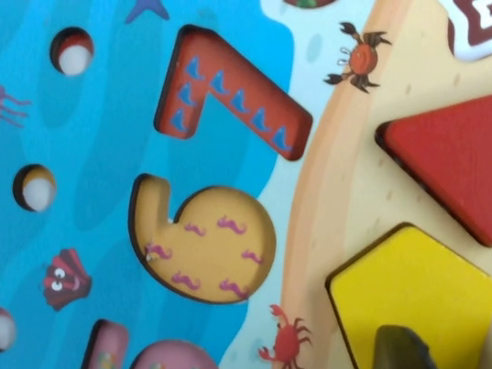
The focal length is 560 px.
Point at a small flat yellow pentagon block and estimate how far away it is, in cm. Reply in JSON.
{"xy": [415, 303], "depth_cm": 12.7}
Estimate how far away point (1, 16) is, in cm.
15.2
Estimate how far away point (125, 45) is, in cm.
14.4
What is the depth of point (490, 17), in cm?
13.1
